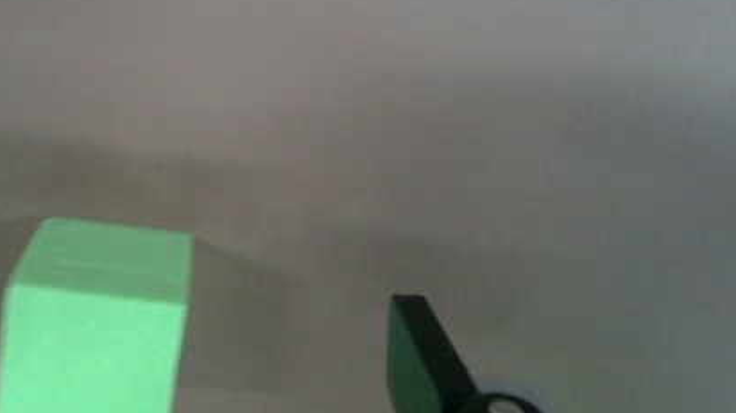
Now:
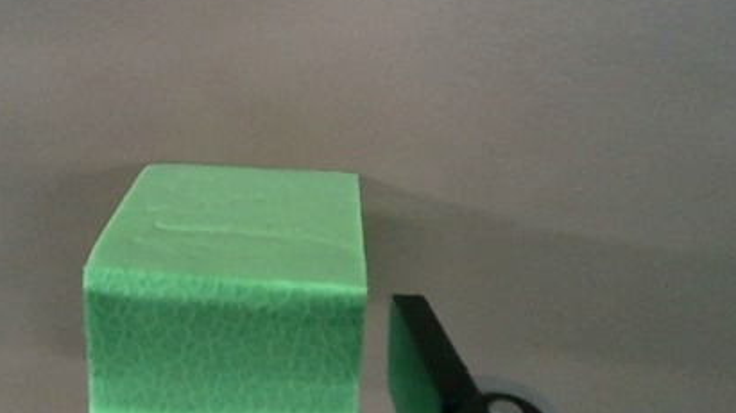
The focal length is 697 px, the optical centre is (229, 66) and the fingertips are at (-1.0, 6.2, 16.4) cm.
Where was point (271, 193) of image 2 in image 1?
[131, 244]
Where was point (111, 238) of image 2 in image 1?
[26, 267]
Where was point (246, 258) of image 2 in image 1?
[116, 286]
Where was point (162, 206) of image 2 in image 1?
[60, 247]
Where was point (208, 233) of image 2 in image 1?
[92, 268]
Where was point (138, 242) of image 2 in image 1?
[45, 271]
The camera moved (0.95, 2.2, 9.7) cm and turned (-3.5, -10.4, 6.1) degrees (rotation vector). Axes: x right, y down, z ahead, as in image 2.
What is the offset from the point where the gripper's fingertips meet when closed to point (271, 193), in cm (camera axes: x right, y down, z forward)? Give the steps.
In image 1: (131, 244)
Lens distortion: small, but the parallax is too slight for a reliable depth
Depth by eye: about 17.6 cm
Right of the camera = (x - centre x) * depth / focal length = (271 - 229) * 17.6 / 697 = 1.1 cm
Down from the camera = (y - centre y) * depth / focal length = (193 - 66) * 17.6 / 697 = 3.2 cm
From the fingertips = (right, down, depth) - fingertips = (1.1, 3.2, 17.6) - (-1.0, 6.2, 16.4) = (2.1, -3.0, 1.2) cm
Between the fingers? no
